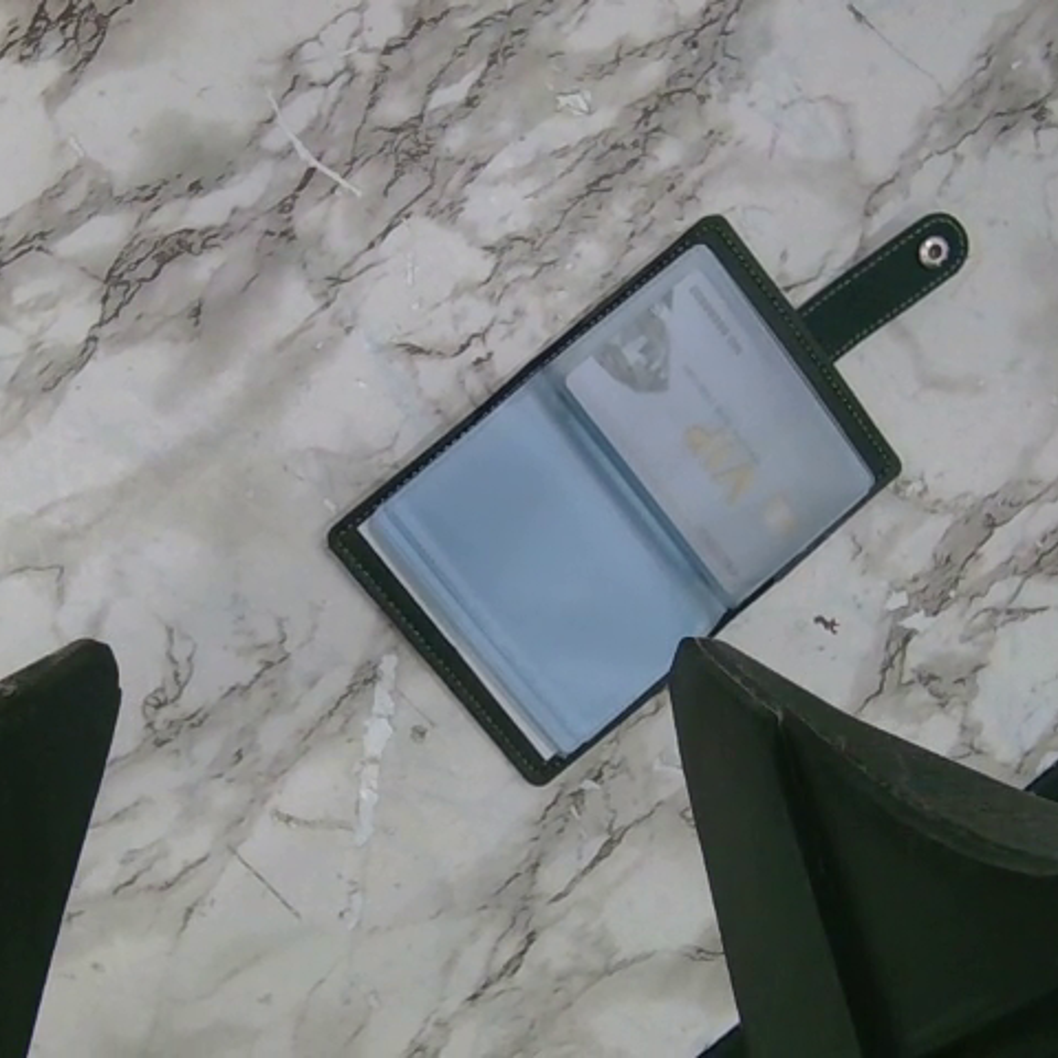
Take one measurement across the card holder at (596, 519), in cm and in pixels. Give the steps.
Actual span ≈ 21.4 cm
Edge pixels: (431, 662), (955, 224)
Span in the image = √((955 − 431)² + (662 − 224)²) = 683 px
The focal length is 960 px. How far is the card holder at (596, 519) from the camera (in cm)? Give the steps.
Distance from the camera = focal length × actual span ÷ span in the image = 960 × 21.4 ÷ 683 = 30.1 cm
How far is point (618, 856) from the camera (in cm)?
30.6
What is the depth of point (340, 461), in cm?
28.5
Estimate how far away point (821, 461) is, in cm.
29.7
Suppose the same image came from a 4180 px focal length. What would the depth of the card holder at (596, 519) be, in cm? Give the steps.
Distance from the camera = focal length × actual span ÷ span in the image = 4180 × 21.4 ÷ 683 = 131.0 cm
